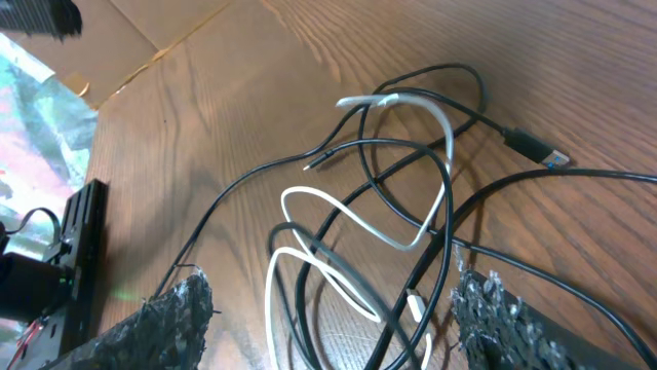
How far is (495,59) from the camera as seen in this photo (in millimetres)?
308

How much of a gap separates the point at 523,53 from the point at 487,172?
129mm

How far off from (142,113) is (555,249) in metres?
0.677

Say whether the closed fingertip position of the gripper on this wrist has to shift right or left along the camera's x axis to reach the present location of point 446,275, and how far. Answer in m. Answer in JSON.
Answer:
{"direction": "right", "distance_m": 0.079}

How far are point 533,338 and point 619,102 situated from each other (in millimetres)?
252

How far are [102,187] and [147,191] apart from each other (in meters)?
0.119

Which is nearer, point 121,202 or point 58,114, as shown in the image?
point 121,202

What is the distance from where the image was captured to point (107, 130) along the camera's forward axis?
674mm

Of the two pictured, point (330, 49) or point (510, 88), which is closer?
point (510, 88)

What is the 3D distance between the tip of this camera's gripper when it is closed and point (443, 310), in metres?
0.148

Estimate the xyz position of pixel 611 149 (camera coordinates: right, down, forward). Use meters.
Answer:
(0.190, -0.022, 0.219)

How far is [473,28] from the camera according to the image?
13.51 inches

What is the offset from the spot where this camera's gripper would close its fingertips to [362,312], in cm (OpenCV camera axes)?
(2.7, 5.6, 13.8)

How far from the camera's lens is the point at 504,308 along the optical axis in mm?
76

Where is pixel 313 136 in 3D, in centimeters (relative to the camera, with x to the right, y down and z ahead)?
(-1.3, -5.1, 36.6)

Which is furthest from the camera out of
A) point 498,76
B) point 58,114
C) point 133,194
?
point 58,114

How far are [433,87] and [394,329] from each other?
224 millimetres

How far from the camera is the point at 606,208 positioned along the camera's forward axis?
0.202m

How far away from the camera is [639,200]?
197 mm

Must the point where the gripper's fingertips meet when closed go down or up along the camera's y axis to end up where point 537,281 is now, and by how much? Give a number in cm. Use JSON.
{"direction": "down", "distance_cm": 2.4}

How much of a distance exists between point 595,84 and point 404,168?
154mm

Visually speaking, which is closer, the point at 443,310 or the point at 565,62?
the point at 443,310

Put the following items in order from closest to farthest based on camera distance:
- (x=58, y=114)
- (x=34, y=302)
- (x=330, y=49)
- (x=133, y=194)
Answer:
1. (x=34, y=302)
2. (x=330, y=49)
3. (x=133, y=194)
4. (x=58, y=114)

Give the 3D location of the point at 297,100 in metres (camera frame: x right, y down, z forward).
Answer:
(-0.035, -0.104, 0.419)

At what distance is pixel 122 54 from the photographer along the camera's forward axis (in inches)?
29.33

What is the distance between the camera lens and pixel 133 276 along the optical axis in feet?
1.236

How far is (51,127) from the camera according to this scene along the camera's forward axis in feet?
2.592
